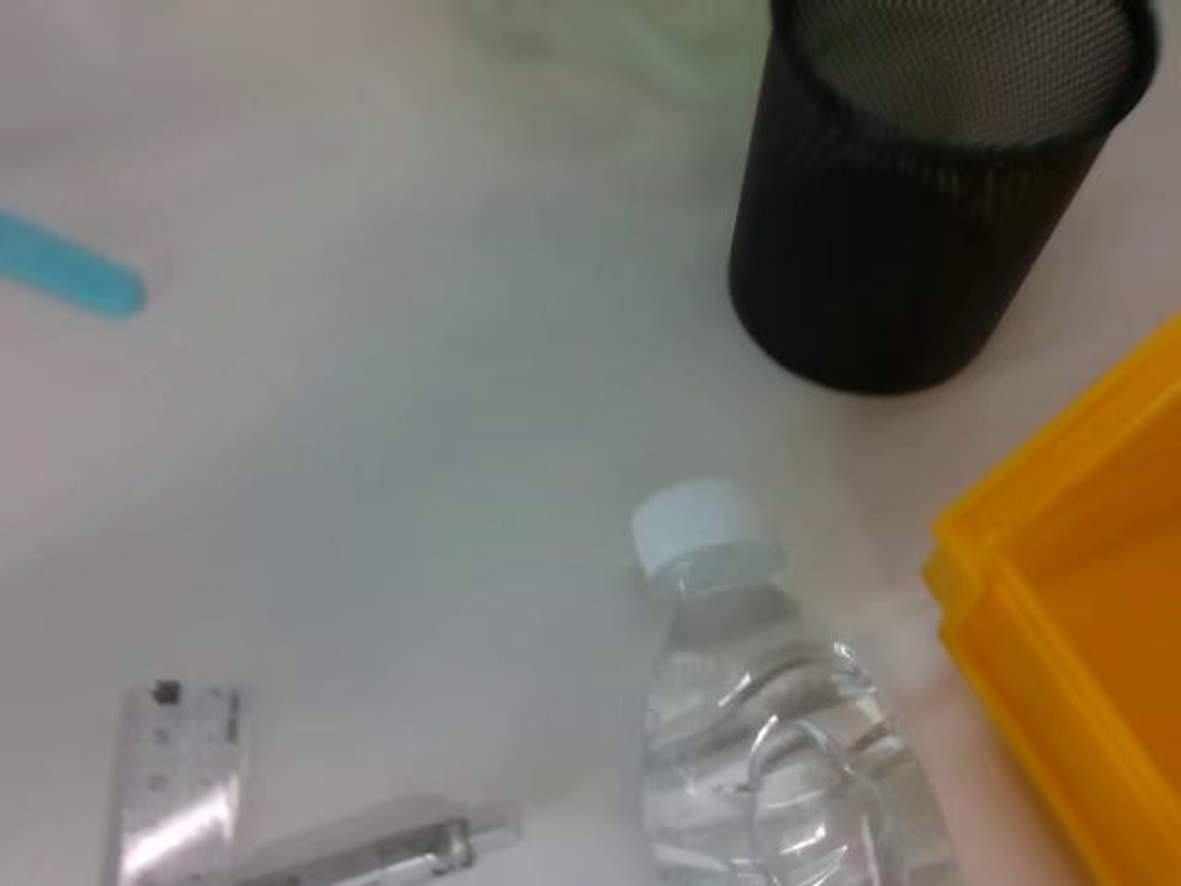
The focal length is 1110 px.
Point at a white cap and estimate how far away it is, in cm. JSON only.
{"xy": [707, 512], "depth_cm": 25.6}
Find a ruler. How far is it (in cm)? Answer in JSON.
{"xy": [181, 752], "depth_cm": 26.4}
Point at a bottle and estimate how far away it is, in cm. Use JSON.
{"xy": [785, 779], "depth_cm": 22.7}
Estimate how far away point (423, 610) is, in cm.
28.2
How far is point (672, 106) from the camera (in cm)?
36.1
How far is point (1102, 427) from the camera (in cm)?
20.8
